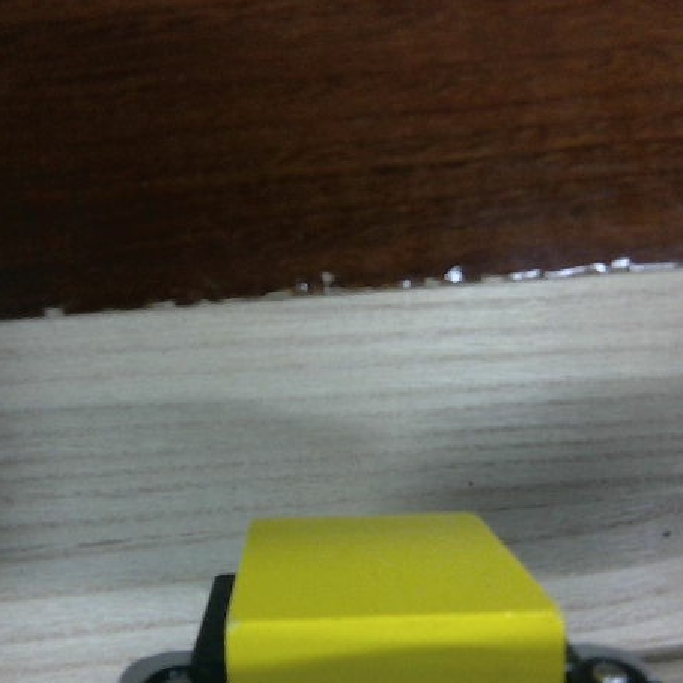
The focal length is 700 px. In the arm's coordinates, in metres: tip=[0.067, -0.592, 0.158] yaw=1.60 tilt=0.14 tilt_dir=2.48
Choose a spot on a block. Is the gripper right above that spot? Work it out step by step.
Block: at (390, 613)
Where the gripper would land: (339, 552)
Error right in the image ≈ -0.004 m
Error up in the image ≈ 0.018 m (measured parallel to the ground, though from here the point appears below the landing spot)
Image right, in the arm's axes = (cos(yaw), sin(yaw)) = (cos(1.60), sin(1.60)) = (-0.029, 1.000)
Image up, in the arm's axes = (-sin(yaw), cos(yaw)) = (-1.000, -0.029)
Move = error right * image right + error up * image up = -0.004 * (-0.029, 1.000) + 0.018 * (-1.000, -0.029) = (-0.018, -0.005) m
Goal = tip + move = (0.067, -0.592) + (-0.018, -0.005) = (0.049, -0.597) m
Length of the move = sqrt((-0.018)^2 + (-0.005)^2) = 0.019 m
Lined up (within 0.02 m)? 0.019 < 0.02, so yes
